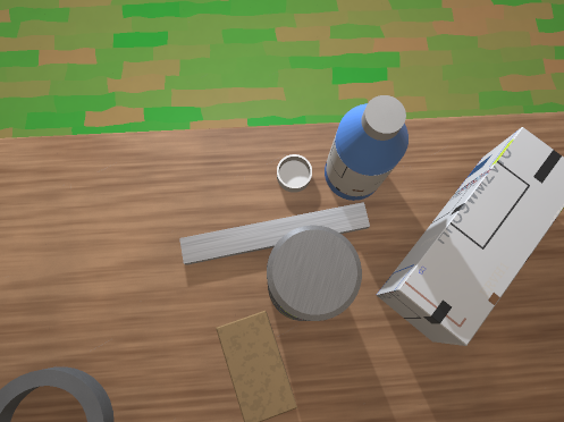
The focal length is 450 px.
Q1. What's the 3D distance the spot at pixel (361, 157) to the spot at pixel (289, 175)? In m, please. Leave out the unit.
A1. 0.110

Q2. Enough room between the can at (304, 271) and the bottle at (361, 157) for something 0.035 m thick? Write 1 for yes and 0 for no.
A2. 1

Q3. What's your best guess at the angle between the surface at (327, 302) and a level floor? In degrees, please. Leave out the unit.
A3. 0

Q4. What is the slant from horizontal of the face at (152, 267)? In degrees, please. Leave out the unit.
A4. 0

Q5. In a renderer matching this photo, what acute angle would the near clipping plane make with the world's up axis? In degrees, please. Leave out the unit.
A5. 76

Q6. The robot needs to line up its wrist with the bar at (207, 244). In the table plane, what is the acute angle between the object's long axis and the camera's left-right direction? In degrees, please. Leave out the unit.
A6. 12

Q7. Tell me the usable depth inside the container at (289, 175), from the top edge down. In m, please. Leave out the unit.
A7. 0.011

